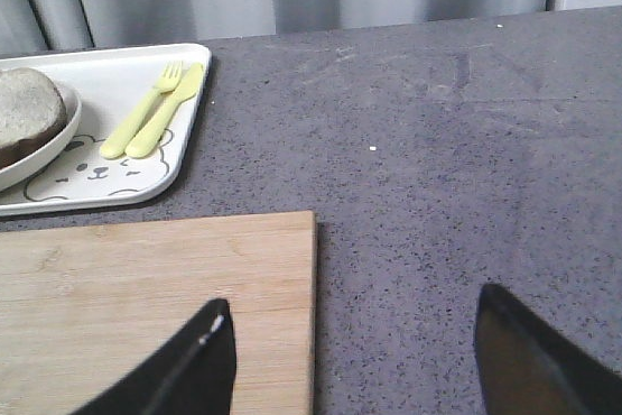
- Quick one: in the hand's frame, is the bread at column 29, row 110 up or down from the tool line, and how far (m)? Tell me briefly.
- Move 0.034 m down.
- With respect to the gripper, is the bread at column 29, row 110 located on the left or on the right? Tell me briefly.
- Looks like left.
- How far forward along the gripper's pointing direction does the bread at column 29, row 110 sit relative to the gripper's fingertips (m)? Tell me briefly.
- About 0.347 m.
